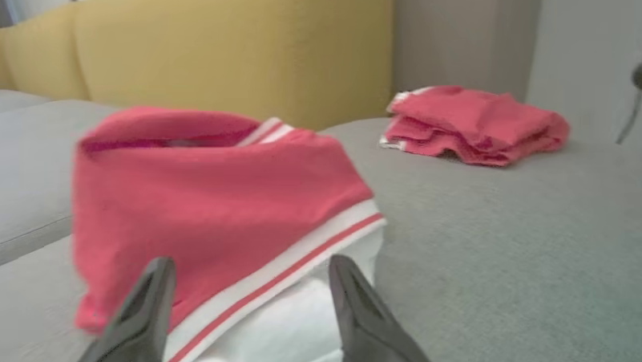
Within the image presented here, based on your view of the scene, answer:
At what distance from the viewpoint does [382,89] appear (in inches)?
35.50

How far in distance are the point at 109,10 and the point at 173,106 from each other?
15.90 inches

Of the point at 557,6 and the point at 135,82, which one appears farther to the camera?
the point at 135,82

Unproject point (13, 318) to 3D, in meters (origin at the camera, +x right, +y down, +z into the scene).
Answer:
(-0.203, 0.089, 0.217)

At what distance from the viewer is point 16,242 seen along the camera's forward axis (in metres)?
0.430

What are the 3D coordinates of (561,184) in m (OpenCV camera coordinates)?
(0.209, 0.005, 0.384)

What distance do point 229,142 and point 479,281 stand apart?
17.4cm

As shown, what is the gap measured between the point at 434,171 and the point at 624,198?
5.86 inches

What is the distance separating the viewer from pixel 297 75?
0.728 metres

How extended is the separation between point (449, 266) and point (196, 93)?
776 mm

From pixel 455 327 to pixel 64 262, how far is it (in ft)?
0.952

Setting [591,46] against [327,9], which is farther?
[591,46]

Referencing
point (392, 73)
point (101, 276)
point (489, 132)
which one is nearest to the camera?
point (101, 276)

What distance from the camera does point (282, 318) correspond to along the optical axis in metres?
0.180

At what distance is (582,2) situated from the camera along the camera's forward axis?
0.936m

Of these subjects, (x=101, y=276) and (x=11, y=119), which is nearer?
(x=101, y=276)

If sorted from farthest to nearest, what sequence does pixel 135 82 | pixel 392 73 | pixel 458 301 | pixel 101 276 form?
pixel 135 82, pixel 392 73, pixel 458 301, pixel 101 276

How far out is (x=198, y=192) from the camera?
0.608 ft

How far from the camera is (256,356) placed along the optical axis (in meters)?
0.173

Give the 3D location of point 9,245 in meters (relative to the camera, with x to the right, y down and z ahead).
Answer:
(-0.390, 0.076, 0.424)

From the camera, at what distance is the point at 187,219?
0.572 ft

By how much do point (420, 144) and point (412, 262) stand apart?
0.223 m

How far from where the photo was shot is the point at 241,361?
0.171 meters
